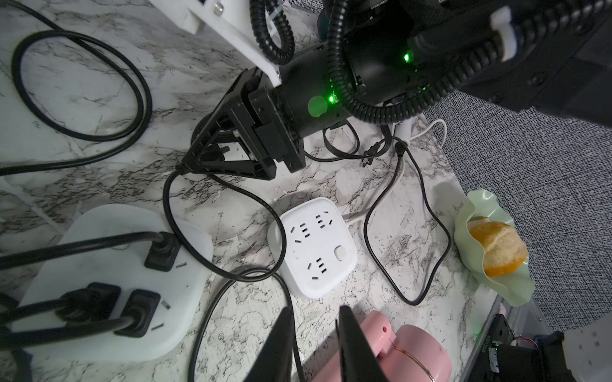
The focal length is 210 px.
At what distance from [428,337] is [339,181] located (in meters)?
0.217

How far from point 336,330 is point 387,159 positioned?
0.303m

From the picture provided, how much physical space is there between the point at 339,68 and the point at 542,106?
0.403 ft

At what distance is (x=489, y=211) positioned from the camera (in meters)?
0.491

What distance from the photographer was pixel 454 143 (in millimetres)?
606

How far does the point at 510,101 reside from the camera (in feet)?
0.437

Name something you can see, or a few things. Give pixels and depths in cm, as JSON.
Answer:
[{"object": "free block", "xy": [314, 244], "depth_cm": 24.3}]

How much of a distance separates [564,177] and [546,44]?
57.1 cm

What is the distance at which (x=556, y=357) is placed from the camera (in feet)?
0.974

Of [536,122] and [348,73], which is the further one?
[536,122]

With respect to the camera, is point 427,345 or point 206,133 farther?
point 427,345

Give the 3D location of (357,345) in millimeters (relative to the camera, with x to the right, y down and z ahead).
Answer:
(13, 43, 65)

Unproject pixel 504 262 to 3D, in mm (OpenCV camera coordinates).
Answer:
(349, 115, 390)

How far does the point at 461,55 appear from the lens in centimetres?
11.4

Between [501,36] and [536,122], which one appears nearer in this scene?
[501,36]

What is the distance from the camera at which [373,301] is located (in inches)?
11.62

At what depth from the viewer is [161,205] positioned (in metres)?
0.202

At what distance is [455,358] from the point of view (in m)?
0.344
